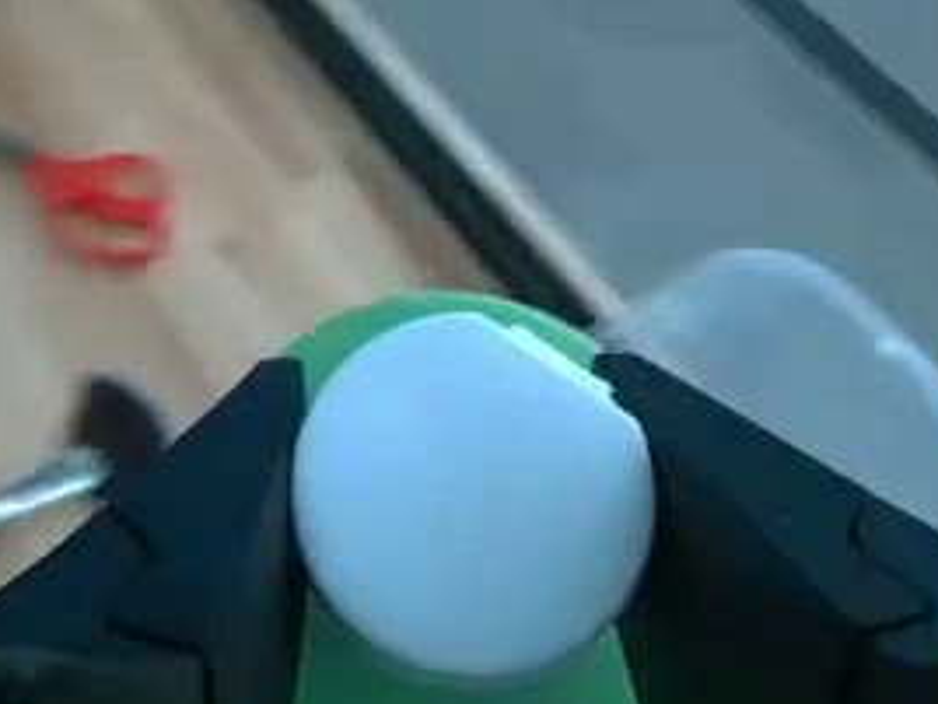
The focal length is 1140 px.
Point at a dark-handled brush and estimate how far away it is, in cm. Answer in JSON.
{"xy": [117, 439], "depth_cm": 45.6}
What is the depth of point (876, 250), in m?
1.584
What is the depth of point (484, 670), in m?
0.078
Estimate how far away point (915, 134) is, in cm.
170.3
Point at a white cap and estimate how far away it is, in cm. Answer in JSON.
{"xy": [477, 502], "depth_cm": 8.1}
